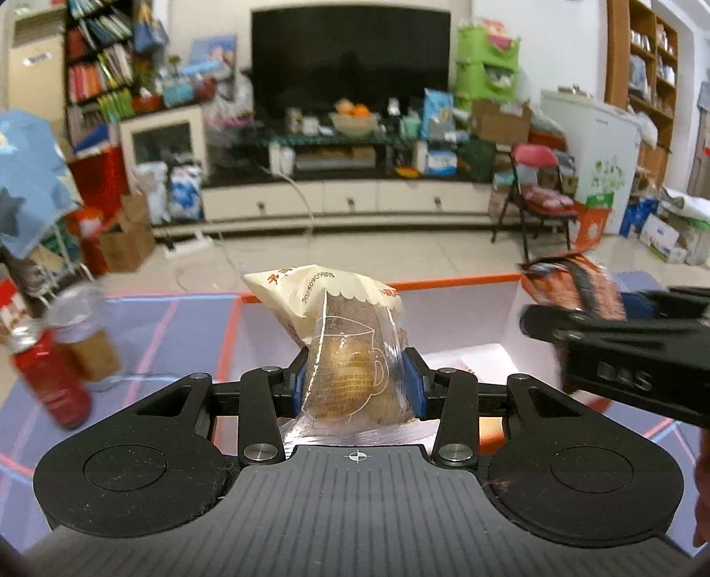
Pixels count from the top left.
Give the depth of the spot at pixel 473,148 relative to the camera.
A) 2.23 meters
B) 1.38 meters
Answer: B
Give the depth of the spot at pixel 533,76 relative to the camera.
A) 3.13 meters
B) 5.78 meters
C) 1.69 meters
Answer: C
Give the depth of the spot at pixel 248,10 relative to the camera.
A) 0.94 meters
B) 1.42 meters
Answer: B
Give the depth of the spot at pixel 237,189 relative to the camera.
A) 0.95 meters
B) 1.37 meters
Answer: B
Give the depth of the spot at pixel 420,226 relative to the camera.
A) 1.62 meters
B) 0.94 meters
Answer: A
Give the depth of the spot at pixel 523,283 relative to the camera.
A) 1.07 meters
B) 0.58 meters
C) 0.32 meters
D) 0.17 meters
Answer: C
how far away is the spot at pixel 113,81 from the camera in this shot
A) 2.61 meters
B) 1.24 meters
Answer: B
